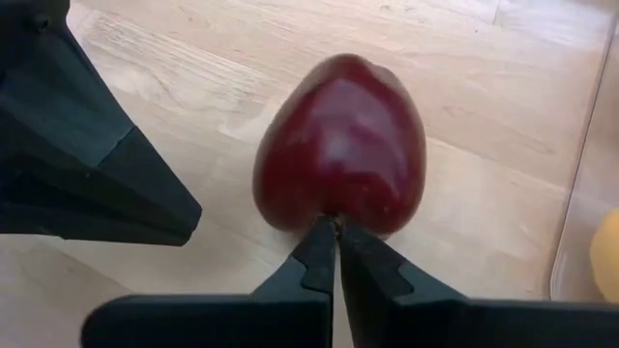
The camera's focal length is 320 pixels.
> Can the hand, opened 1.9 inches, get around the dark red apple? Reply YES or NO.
NO
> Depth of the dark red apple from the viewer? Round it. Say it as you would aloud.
Four inches
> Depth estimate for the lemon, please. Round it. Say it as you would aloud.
Five inches
